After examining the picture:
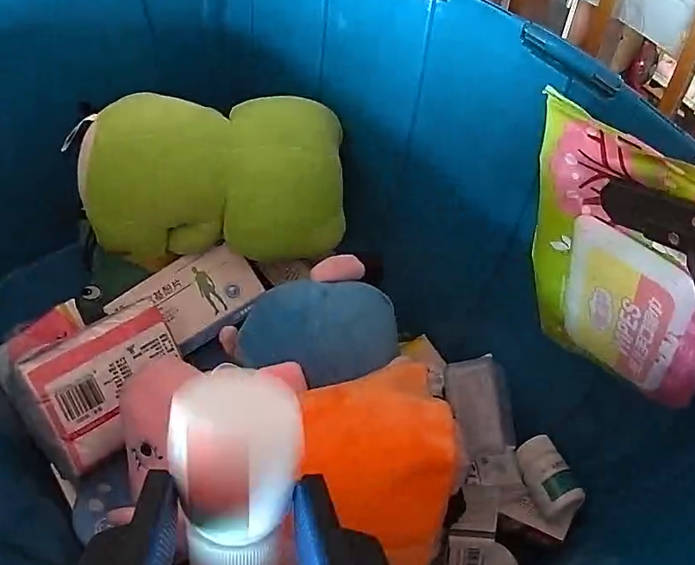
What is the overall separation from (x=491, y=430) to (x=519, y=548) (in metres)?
0.10

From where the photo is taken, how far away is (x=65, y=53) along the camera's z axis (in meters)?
0.37

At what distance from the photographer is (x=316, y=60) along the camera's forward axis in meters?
0.38

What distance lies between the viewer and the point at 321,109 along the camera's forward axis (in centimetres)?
38.7

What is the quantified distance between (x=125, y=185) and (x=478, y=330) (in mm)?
277

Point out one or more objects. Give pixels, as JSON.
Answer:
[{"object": "blurred white bottle", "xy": [234, 461]}]

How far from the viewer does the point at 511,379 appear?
1.257 ft

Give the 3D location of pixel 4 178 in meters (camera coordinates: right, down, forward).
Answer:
(-0.294, -0.102, 0.391)

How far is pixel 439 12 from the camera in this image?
0.949 ft

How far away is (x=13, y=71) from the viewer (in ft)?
1.14

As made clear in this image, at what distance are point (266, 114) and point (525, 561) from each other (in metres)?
0.38

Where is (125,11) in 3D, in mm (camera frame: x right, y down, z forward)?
(-173, -238, 382)

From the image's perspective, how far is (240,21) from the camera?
419 millimetres

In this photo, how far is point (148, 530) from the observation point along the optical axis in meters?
0.08

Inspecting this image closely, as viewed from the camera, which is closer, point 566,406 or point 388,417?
point 388,417

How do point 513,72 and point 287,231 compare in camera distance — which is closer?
point 513,72

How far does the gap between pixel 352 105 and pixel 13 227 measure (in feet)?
1.06
